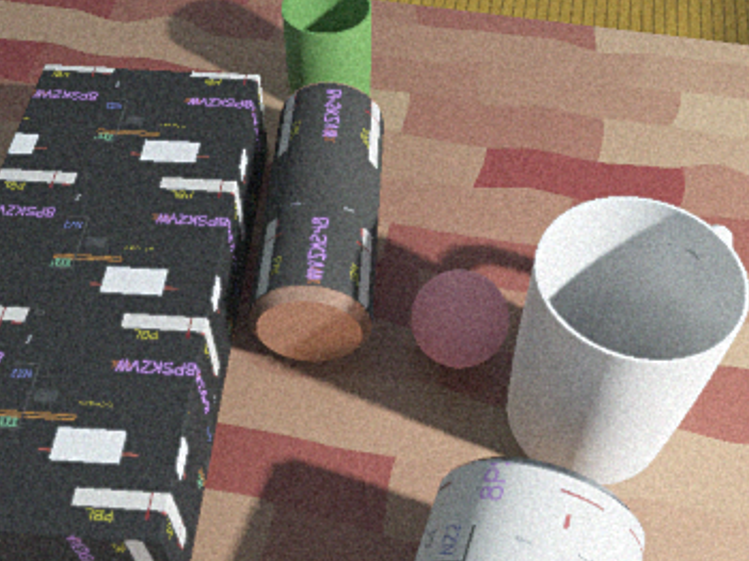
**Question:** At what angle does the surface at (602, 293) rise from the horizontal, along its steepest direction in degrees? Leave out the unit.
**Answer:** 88

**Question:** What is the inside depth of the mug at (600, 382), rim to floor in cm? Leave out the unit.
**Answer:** 9.2

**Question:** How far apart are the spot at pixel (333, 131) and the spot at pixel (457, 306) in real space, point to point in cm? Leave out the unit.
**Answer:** 10.7

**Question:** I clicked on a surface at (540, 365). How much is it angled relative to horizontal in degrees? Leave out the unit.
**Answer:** 89

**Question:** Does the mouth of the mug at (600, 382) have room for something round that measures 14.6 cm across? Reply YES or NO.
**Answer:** NO

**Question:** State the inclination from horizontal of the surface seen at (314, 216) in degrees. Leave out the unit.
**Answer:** 1

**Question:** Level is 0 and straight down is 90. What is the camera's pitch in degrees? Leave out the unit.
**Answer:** 52

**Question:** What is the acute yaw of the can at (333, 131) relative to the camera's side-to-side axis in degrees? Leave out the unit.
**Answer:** 87

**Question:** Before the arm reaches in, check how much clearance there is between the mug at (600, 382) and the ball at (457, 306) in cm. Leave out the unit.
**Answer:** 0.8

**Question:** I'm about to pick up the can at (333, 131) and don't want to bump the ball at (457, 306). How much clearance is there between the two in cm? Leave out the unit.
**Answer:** 1.7

